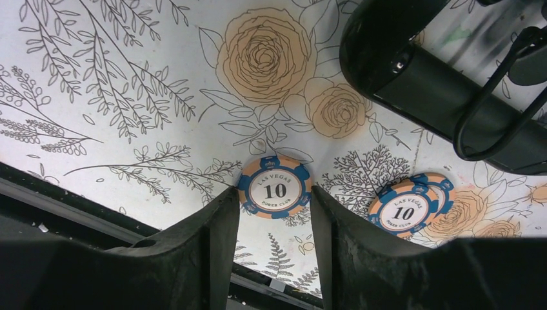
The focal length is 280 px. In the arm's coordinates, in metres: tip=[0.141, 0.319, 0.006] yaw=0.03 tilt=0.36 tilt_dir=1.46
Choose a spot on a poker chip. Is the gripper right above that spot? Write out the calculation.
Poker chip: pixel (274, 185)
Spot straight below the gripper: (274, 192)
Offset right in the image ≈ -0.001 m
Offset up in the image ≈ 0.006 m
Image right, in the arm's axes = (cos(yaw), sin(yaw)) = (cos(0.03), sin(0.03)) = (1.000, 0.030)
Image up, in the arm's axes = (-sin(yaw), cos(yaw)) = (-0.030, 1.000)
Move = offset right * image right + offset up * image up = -0.001 * (1.000, 0.030) + 0.006 * (-0.030, 1.000) = (-0.001, 0.006) m
New position = tip + move = (0.141, 0.319) + (-0.001, 0.006) = (0.140, 0.325) m
Length of the move = sqrt((-0.001)^2 + 0.006^2) = 0.006 m
Lined up (within 0.02 m)? 0.006 < 0.02, so yes
